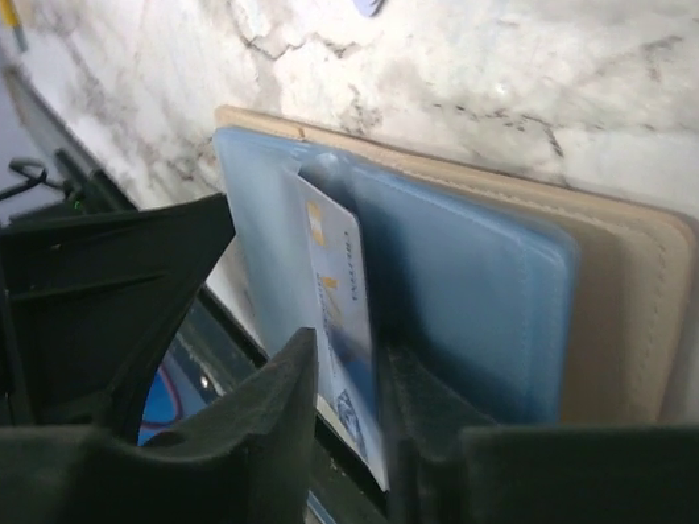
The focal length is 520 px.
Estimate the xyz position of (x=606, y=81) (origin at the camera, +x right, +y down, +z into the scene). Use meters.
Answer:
(0.039, -0.027, 0.077)

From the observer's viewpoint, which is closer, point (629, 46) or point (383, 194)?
point (629, 46)

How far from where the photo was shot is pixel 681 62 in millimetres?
68

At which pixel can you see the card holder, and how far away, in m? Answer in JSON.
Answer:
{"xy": [629, 300], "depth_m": 0.083}

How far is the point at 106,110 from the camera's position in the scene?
12.40 inches

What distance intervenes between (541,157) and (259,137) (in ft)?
0.296

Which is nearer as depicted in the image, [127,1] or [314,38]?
[314,38]

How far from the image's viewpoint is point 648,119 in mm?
74

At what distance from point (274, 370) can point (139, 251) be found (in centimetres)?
10.2

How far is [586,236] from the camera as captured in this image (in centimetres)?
8.6

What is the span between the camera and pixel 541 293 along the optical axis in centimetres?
8.5

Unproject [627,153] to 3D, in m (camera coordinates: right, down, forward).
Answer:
(0.043, -0.017, 0.078)

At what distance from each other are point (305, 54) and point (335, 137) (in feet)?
0.074

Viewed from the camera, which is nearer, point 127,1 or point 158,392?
point 127,1

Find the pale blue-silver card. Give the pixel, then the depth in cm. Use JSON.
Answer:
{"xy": [336, 280], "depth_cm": 13.3}

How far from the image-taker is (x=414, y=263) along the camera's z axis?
0.376 feet

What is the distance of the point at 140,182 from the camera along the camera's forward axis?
0.318m

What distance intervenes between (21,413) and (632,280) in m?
0.167

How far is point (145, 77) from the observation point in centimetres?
23.7
